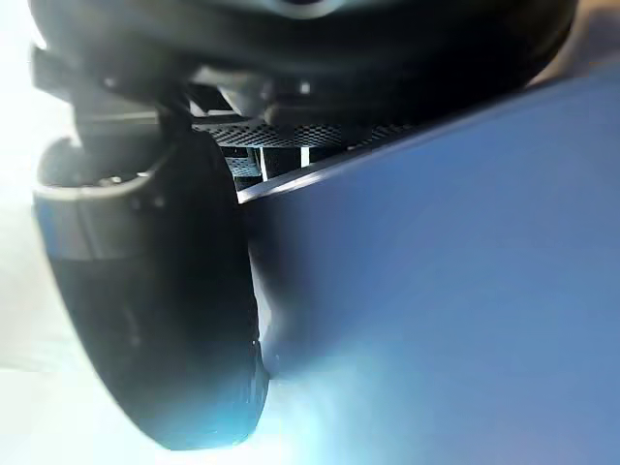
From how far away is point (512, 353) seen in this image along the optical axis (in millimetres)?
65

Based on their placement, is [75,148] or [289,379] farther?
[289,379]

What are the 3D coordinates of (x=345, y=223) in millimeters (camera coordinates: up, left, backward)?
(3, -9, -84)

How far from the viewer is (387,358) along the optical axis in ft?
0.30

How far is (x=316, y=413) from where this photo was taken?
97mm

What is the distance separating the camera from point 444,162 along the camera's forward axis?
0.07 meters

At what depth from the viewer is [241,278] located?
7.6cm

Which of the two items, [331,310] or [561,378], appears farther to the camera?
[331,310]

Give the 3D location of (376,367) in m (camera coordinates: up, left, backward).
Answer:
(-0.042, -0.019, -0.094)

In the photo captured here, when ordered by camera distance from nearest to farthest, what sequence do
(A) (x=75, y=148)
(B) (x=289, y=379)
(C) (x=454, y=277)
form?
(A) (x=75, y=148) < (C) (x=454, y=277) < (B) (x=289, y=379)

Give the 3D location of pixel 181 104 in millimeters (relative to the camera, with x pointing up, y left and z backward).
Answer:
(26, 27, -58)

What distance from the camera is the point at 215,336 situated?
0.07 m

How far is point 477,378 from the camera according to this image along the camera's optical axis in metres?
0.07

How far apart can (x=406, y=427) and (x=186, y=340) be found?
2.92 inches

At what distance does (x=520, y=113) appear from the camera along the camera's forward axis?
61mm

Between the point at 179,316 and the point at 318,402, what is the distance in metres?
0.06

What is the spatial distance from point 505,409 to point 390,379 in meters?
0.03

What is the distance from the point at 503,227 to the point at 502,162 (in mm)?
14

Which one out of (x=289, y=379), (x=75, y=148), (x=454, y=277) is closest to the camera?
(x=75, y=148)

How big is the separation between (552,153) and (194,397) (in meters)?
0.09

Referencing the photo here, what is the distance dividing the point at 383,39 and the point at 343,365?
85 mm

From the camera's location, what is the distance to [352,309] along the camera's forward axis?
0.281 feet
